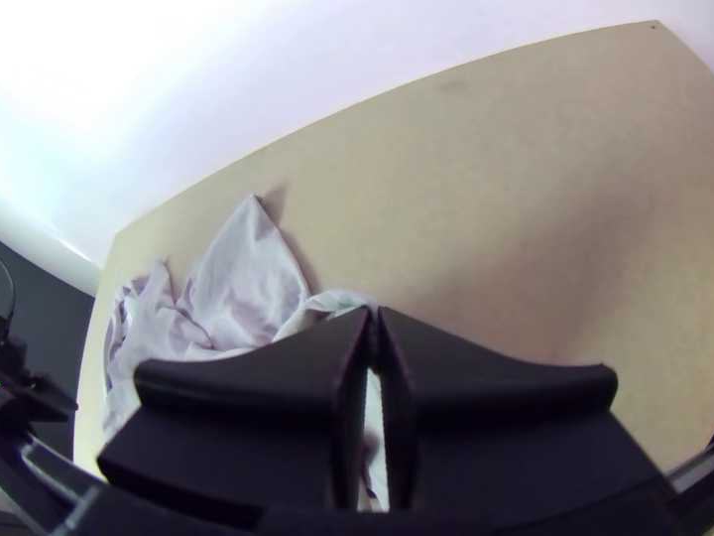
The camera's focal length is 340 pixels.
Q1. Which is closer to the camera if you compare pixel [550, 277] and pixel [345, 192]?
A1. Pixel [550, 277] is in front.

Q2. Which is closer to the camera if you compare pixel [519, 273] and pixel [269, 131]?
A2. Pixel [519, 273] is in front.

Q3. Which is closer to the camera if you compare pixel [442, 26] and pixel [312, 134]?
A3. Pixel [442, 26] is in front.

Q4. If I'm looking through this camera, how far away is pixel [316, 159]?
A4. The camera is 0.406 m from pixel [316, 159].

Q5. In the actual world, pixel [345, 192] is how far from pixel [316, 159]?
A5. About 0.084 m apart.

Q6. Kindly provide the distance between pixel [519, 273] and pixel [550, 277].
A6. ~0.024 m

